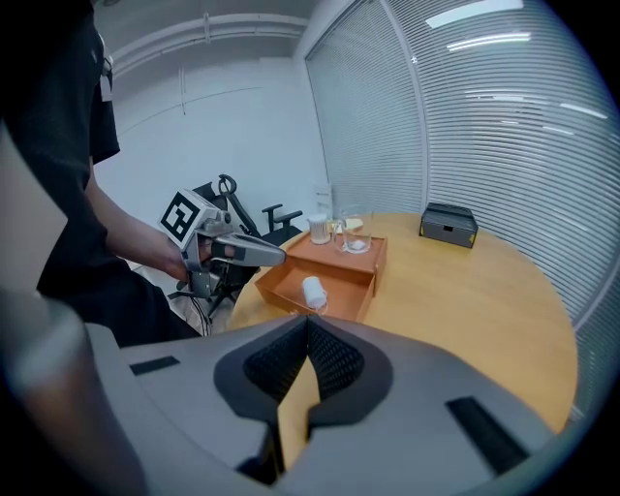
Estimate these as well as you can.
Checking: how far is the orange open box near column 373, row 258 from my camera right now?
31.3 cm
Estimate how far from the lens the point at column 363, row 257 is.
32.4 cm
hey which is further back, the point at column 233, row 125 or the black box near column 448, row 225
the point at column 233, row 125
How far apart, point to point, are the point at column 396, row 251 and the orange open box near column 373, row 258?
18.5 cm
